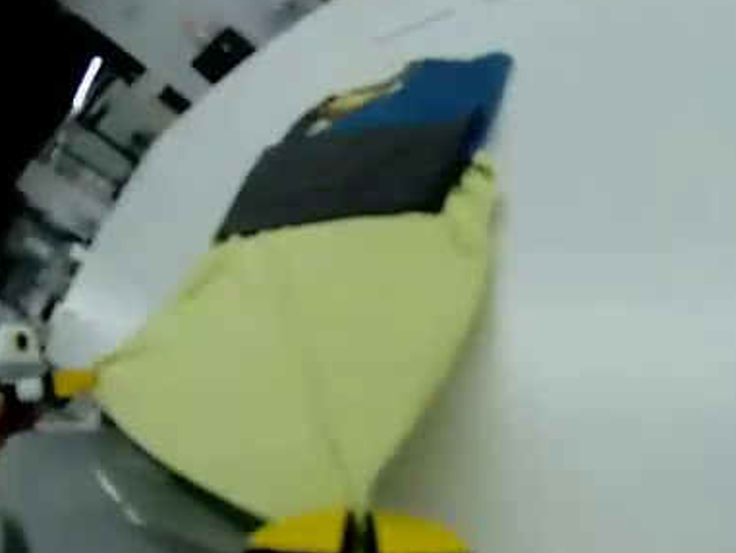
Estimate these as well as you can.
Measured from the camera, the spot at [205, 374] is 27 centimetres away.
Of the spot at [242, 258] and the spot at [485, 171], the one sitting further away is the spot at [242, 258].
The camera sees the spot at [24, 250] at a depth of 416 centimetres.
